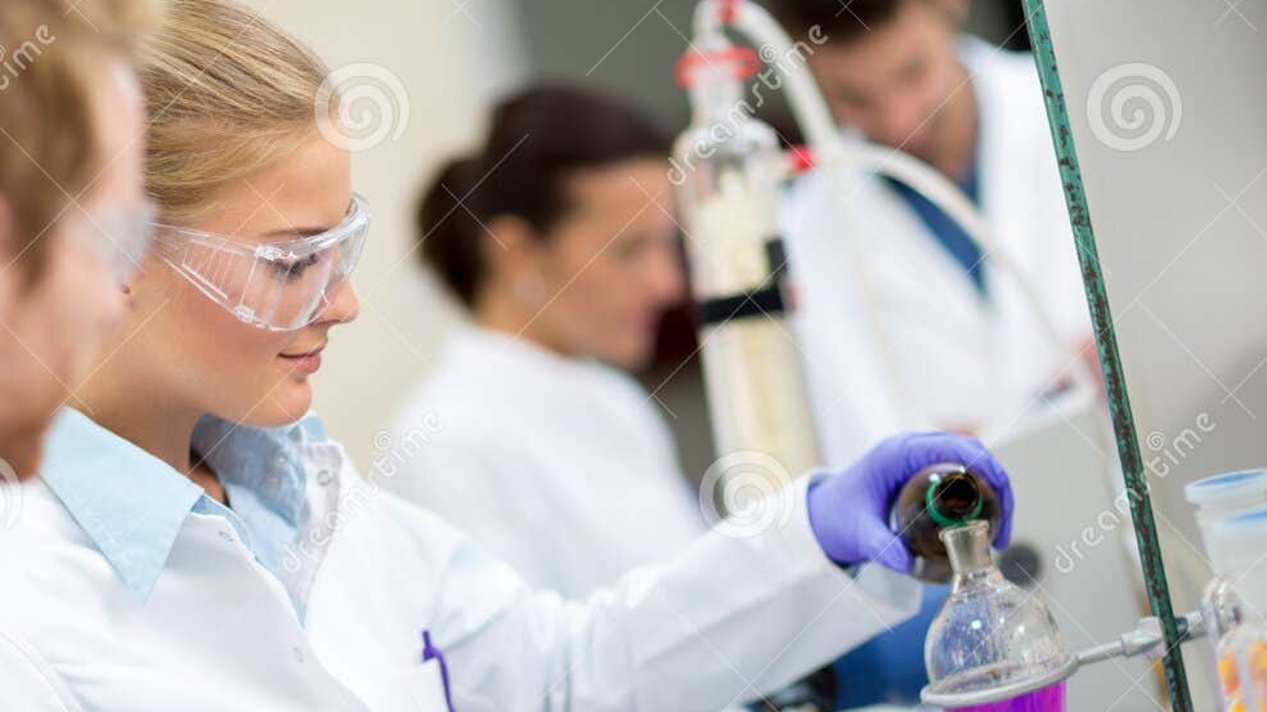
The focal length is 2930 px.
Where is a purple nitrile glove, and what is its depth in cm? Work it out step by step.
Pixel: (881, 484)
Opposite edges: (813, 528), (997, 460)
Span in the image = √((997 − 813)² + (528 − 460)²) = 196 px
True span ≈ 11.2 cm
Distance from the camera = focal length × true span / span in the image = 2930 × 11.2 / 196 = 167.4 cm
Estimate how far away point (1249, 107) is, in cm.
149.0
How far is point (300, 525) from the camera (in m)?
1.703
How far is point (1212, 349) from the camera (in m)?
1.523
